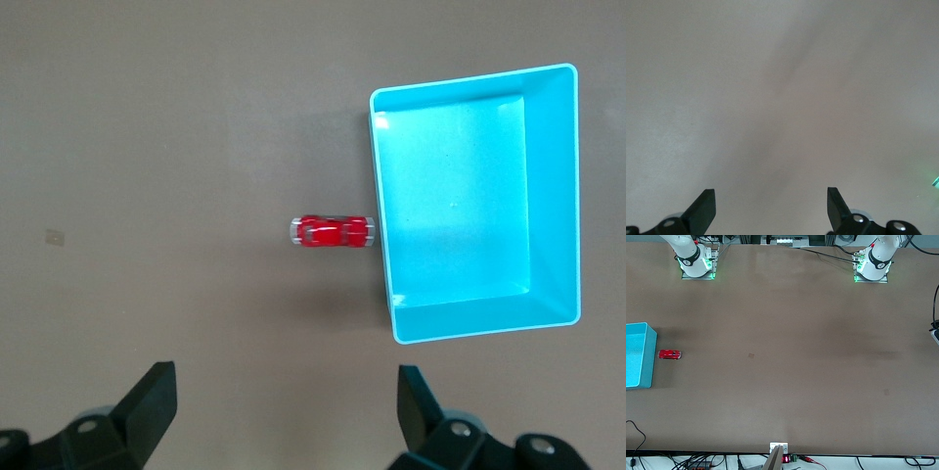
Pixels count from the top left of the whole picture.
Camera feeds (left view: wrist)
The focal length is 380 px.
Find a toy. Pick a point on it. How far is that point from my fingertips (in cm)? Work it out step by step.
Where the fingertips would meet: at (290, 374), depth ≈ 16.4 cm
Toy: at (331, 232), depth ≈ 53.1 cm
Forward = object depth - fingertip depth = 53.1 - 16.4 = 36.7 cm
Right of the fingertips ≈ 3.4 cm
Down from the fingertips ≈ -6.5 cm
Total distance = √(forward² + right² + down²) = √(36.7² + 3.4² + (-6.5)²) = 37.4 cm
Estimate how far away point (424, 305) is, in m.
0.583
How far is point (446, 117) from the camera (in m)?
0.537
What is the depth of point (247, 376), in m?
0.612
